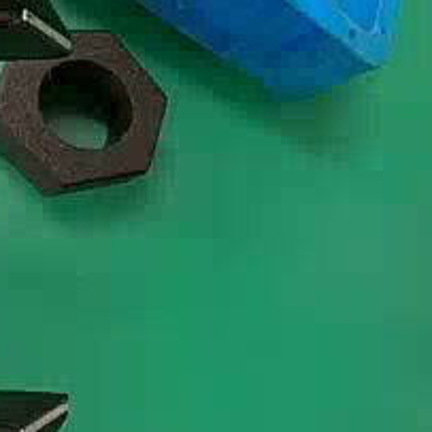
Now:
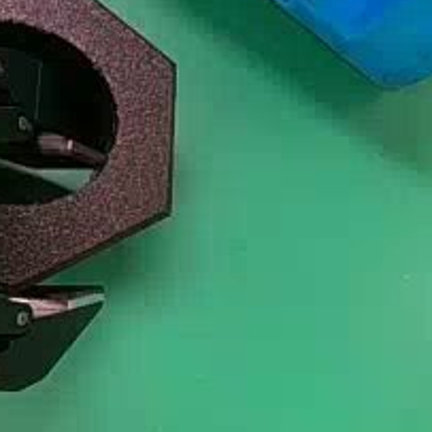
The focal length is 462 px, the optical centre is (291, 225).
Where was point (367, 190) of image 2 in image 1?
[283, 168]
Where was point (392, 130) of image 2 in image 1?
[297, 130]
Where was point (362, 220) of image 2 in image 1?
[281, 187]
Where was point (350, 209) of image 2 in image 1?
[273, 181]
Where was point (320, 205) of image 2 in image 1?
[254, 179]
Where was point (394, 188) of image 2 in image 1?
[301, 166]
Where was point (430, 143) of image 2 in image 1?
[323, 136]
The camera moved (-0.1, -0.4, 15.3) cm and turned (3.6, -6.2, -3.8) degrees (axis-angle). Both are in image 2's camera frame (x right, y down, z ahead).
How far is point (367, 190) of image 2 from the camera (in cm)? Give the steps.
In image 1: (283, 168)
Lens distortion: small
Without the rotation = (283, 168) rotated by (-3.6, 6.2, 3.8) degrees = (336, 198)
Shift in x = 336 - 367 = -31 px
Pixels from centre = 336 - 291 = 45 px
Depth = (focal length · move right - pixels from centre · move ahead) / shift = (462 · (-0.1) - 45 · 15.3) / (-31) = (-46.2 - 688.5) / (-31) = -734.7 / (-31) = 23.7 cm
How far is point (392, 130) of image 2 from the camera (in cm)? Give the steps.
In image 1: (297, 130)
Lens distortion: small
Without the rotation = (297, 130) rotated by (-3.6, 6.2, 3.8) degrees = (352, 162)
Shift in x = 352 - 392 = -40 px
Pixels from centre = 352 - 291 = 61 px
Depth = (focal length · move right - pixels from centre · move ahead) / shift = (462 · (-0.1) - 61 · 15.3) / (-40) = (-46.2 - 933.3) / (-40) = -979.5 / (-40) = 24.5 cm
